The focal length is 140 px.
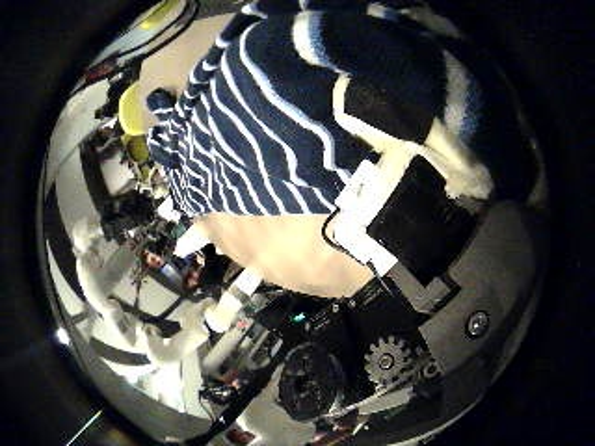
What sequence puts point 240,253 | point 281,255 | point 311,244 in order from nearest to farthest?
1. point 311,244
2. point 281,255
3. point 240,253

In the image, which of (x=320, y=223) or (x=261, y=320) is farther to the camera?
(x=261, y=320)

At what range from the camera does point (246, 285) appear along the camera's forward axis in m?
0.54

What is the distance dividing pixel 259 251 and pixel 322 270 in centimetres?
15.8

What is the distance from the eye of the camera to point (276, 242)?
24.7cm

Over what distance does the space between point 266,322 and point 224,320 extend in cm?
17.1

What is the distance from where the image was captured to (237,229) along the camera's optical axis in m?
0.31

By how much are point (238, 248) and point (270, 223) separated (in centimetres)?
21.8

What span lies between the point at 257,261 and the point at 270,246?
5.00 inches

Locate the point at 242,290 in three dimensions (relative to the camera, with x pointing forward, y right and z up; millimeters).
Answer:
(523, -206, -295)

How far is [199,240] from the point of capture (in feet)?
3.35

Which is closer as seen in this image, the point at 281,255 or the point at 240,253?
the point at 281,255

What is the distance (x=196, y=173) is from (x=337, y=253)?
255 mm

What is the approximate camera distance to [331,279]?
22.7cm

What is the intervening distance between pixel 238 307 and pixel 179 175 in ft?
1.71

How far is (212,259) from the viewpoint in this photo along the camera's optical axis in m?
1.57

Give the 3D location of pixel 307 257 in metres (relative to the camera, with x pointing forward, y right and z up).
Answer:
(0.223, 0.025, -0.062)

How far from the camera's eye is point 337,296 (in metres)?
0.26

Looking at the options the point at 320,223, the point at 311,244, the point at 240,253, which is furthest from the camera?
the point at 240,253

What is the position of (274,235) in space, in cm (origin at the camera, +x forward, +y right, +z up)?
(23.6, -3.1, -2.7)

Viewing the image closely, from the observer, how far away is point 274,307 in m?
0.57

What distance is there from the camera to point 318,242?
186 mm

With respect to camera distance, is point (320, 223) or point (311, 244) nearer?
point (320, 223)
